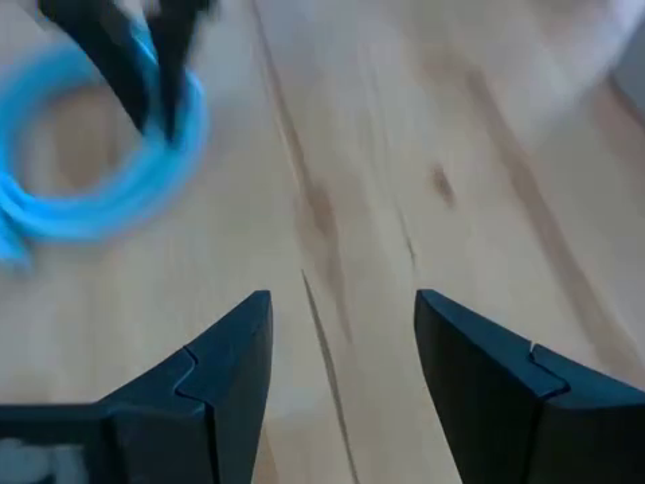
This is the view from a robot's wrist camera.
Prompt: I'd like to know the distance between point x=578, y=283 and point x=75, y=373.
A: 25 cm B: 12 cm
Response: A: 25 cm

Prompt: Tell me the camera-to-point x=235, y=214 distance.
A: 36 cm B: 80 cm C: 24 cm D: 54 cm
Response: C: 24 cm

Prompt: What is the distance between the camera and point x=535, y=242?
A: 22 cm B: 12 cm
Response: A: 22 cm

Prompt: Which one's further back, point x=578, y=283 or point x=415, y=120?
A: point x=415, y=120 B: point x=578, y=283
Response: A: point x=415, y=120

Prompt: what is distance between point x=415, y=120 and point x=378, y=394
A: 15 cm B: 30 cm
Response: A: 15 cm

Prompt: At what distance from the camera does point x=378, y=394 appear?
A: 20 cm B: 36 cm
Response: A: 20 cm

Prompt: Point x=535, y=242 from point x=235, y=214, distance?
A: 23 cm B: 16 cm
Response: B: 16 cm

